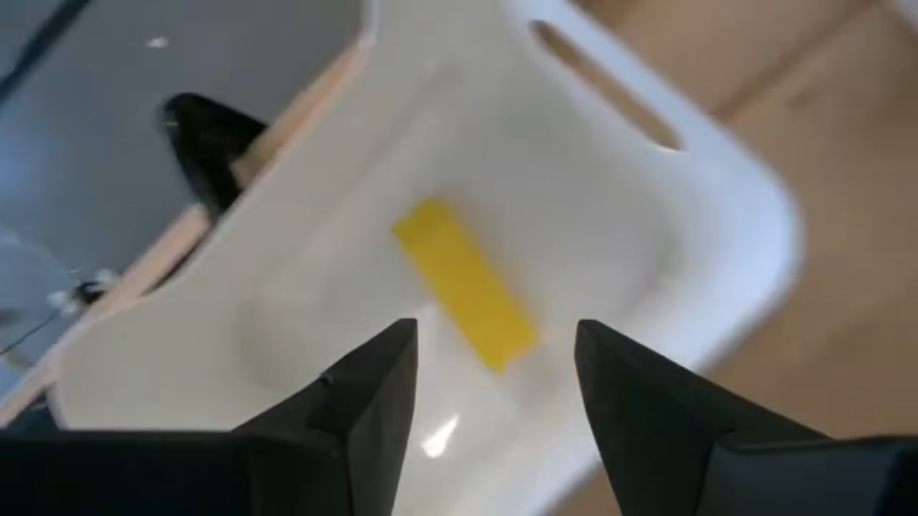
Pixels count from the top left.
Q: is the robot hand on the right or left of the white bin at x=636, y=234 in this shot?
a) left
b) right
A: a
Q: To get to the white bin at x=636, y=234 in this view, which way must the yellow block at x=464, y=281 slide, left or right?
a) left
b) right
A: b
